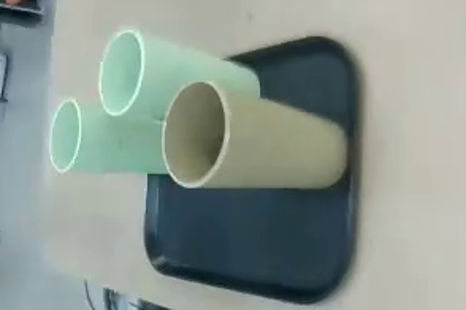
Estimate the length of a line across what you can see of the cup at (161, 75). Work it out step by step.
True span ≈ 17.0 cm
Edge pixels: (100, 71), (258, 83)
Apparent span = √((258 - 100)² + (83 - 71)²) = 158 px
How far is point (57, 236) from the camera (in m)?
1.057
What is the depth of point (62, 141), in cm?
68.2
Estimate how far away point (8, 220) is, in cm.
383.9
